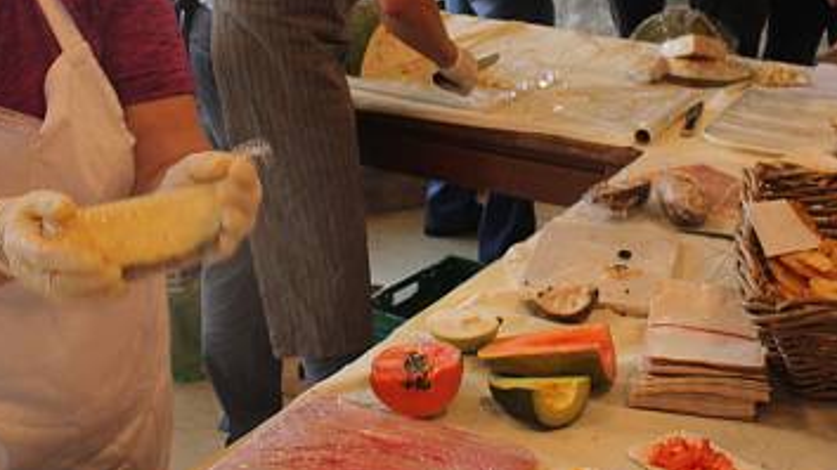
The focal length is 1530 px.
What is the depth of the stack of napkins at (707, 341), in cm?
177.1
